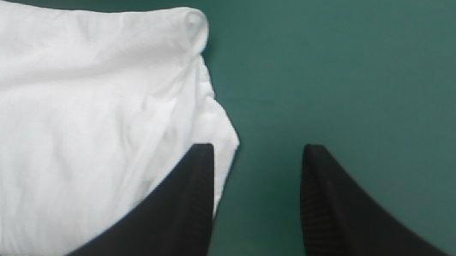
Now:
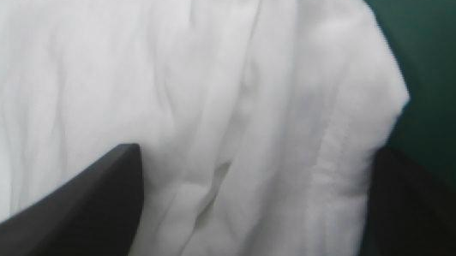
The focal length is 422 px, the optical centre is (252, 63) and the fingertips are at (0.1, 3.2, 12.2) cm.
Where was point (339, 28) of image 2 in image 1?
[212, 117]
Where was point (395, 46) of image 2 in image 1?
[235, 125]
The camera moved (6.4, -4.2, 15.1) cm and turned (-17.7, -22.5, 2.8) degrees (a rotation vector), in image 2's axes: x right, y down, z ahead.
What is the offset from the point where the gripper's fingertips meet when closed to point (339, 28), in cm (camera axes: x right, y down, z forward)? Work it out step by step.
Match in image 1: (212, 117)
Lens distortion: small
Without the rotation = (212, 117) rotated by (17.7, 22.5, -2.8) degrees = (383, -19)
Shift in y = -19 - 28 = -47 px
Pixels from centre = -19 - 63 = -82 px
Depth = (focal length * move down - pixels from centre * move ahead) / shift = (422 * (-4.2) - (-82) * 15.1) / (-47) = (-1772.4 - (-1238.2)) / (-47) = -534.2 / (-47) = 11.4 cm
Right of the camera = (x - centre x) * depth / focal length = (339 - 252) * 11.4 / 422 = 2.4 cm
Down from the camera = (y - centre y) * depth / focal length = (28 - 63) * 11.4 / 422 = -0.9 cm
Offset = (right, down, depth) - fingertips = (2.4, -0.9, 11.4) - (0.1, 3.2, 12.2) = (2.3, -4.1, -0.8) cm
Would closing now pinch that exact spot? no
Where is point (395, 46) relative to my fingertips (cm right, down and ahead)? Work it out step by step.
Match in image 1: (235, 125)
Lens distortion: small
Without the rotation = (235, 125) rotated by (17.7, 22.5, -2.8) degrees = (409, -12)
Shift in y = -12 - 46 = -58 px
Pixels from centre = -12 - 63 = -75 px
Depth = (focal length * move down - pixels from centre * move ahead) / shift = (422 * (-4.2) - (-75) * 15.1) / (-58) = (-1772.4 - (-1132.5)) / (-58) = -639.9 / (-58) = 11.0 cm
Right of the camera = (x - centre x) * depth / focal length = (395 - 252) * 11.0 / 422 = 3.7 cm
Down from the camera = (y - centre y) * depth / focal length = (46 - 63) * 11.0 / 422 = -0.4 cm
Offset = (right, down, depth) - fingertips = (3.7, -0.4, 11.0) - (0.1, 3.2, 12.2) = (3.6, -3.6, -1.2) cm
Would closing now pinch that exact spot? no
